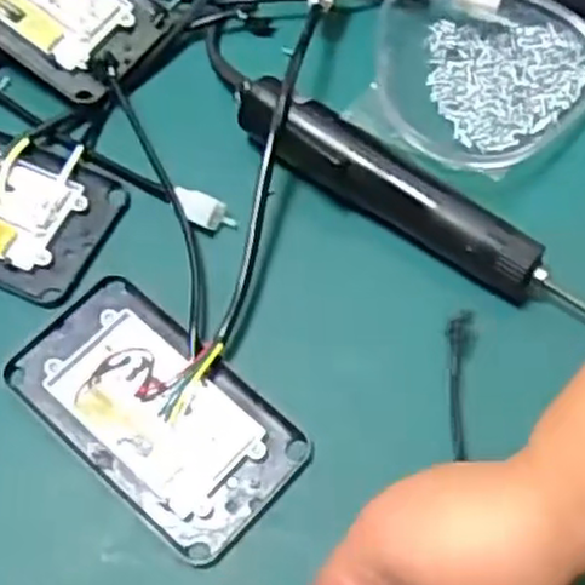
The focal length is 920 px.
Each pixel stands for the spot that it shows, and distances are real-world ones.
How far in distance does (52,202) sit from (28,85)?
85mm

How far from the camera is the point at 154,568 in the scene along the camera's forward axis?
45.6 centimetres

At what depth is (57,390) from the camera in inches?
19.55

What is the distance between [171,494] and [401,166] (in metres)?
0.22

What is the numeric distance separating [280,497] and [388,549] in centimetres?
13.0

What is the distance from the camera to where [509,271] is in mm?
502

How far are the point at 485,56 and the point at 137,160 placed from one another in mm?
230

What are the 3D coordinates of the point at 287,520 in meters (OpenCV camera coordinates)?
(-0.002, 0.117, 0.469)

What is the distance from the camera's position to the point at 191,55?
60.8 centimetres

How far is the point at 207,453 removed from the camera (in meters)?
0.48

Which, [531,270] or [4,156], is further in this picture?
[4,156]

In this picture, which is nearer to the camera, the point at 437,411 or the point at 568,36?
the point at 437,411

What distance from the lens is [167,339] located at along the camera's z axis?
0.50m

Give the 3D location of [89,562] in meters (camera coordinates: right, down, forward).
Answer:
(-0.103, 0.137, 0.469)

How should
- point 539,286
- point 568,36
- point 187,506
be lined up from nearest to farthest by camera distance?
1. point 187,506
2. point 539,286
3. point 568,36

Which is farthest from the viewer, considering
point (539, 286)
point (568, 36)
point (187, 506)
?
point (568, 36)

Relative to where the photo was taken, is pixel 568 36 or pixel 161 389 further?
pixel 568 36

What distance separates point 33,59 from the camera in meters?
0.58

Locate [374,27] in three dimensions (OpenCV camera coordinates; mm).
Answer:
(55, -175, 609)

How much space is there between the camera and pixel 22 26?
58.1 centimetres

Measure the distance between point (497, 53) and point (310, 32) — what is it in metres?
0.12

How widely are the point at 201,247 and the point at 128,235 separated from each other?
4.2 centimetres

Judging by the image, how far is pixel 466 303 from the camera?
520 millimetres
